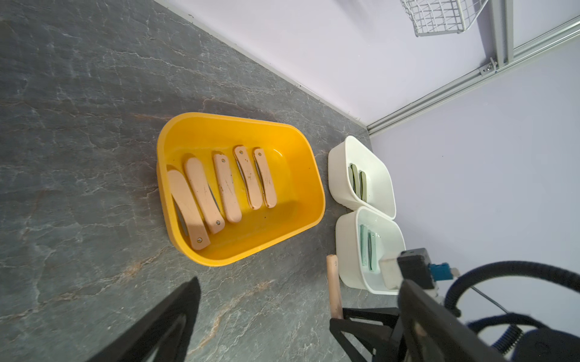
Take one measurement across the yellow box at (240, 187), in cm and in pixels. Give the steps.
Real span ≈ 16.5 cm
Edges: (225, 116), (254, 253)
Span in pixels = √((254 − 225)² + (253 − 116)²) = 140 px
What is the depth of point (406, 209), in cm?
71.9
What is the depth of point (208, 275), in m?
0.26
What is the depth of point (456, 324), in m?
0.07
